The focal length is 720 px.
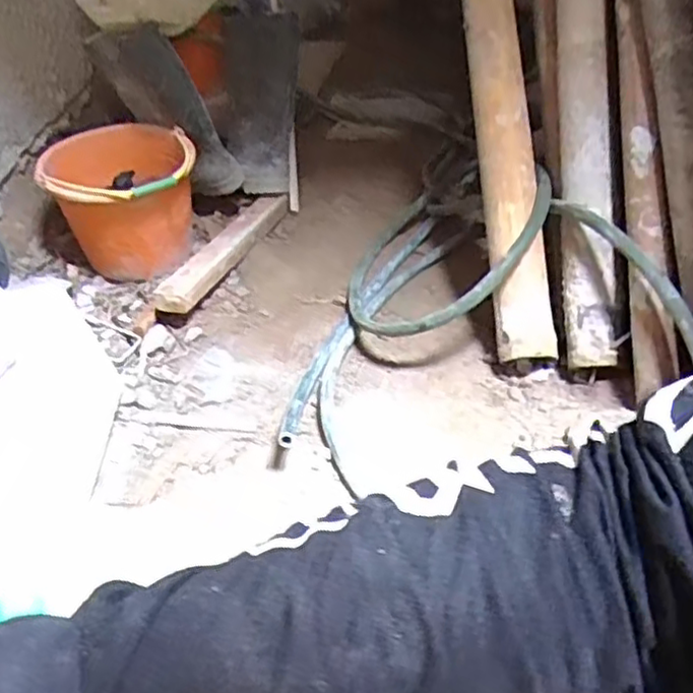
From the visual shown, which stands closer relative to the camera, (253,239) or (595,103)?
(595,103)

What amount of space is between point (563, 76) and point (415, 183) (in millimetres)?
478

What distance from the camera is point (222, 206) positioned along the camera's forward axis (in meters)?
1.576

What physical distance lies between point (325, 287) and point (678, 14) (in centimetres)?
70.0

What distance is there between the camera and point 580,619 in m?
0.248

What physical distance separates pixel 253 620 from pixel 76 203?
1193 millimetres

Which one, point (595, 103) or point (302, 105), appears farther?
point (302, 105)

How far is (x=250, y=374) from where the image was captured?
1.152 m

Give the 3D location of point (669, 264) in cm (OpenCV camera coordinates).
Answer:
(41.2, -10.5, 92.2)

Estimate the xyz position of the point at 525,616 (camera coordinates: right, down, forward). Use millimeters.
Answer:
(60, 90, 242)

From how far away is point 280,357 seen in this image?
1.175 meters

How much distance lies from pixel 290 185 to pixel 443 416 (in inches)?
30.05

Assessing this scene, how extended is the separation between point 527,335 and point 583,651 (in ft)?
2.642

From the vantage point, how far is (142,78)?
1400 mm

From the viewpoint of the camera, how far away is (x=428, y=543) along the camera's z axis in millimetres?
252

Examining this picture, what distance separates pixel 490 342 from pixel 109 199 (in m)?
0.693

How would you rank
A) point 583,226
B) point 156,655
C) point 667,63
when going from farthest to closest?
1. point 583,226
2. point 667,63
3. point 156,655

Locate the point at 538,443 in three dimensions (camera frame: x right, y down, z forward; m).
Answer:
(0.248, 0.126, 0.935)

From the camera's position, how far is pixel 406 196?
1.520 m

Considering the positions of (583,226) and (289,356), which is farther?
(289,356)

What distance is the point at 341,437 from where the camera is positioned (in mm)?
974

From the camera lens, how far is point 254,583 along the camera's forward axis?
0.797 feet

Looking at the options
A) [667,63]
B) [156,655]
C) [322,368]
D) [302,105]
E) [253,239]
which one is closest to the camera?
[156,655]
